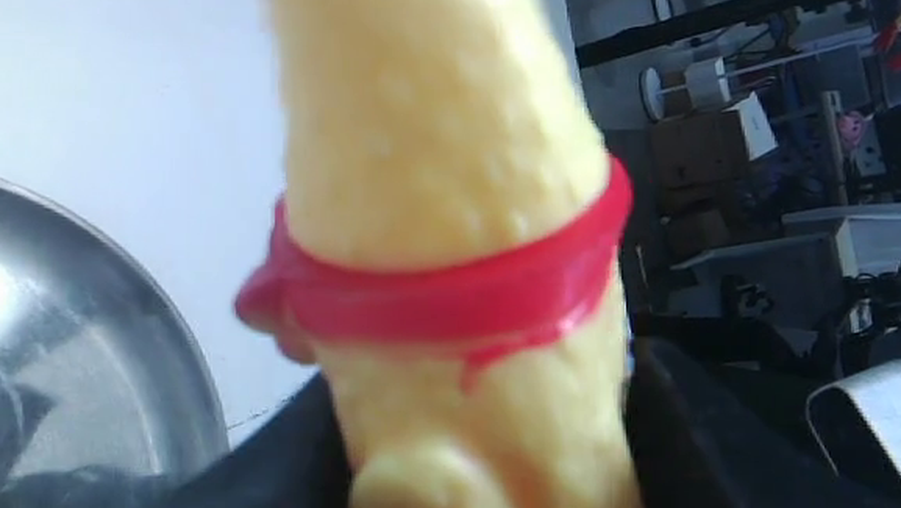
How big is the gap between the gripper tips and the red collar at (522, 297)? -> Approximately 5.1 cm
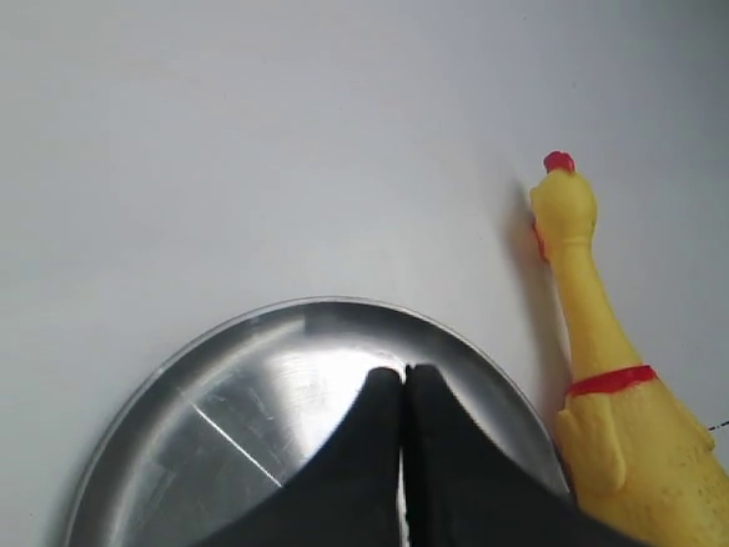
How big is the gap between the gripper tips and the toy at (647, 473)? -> Approximately 23.5 cm
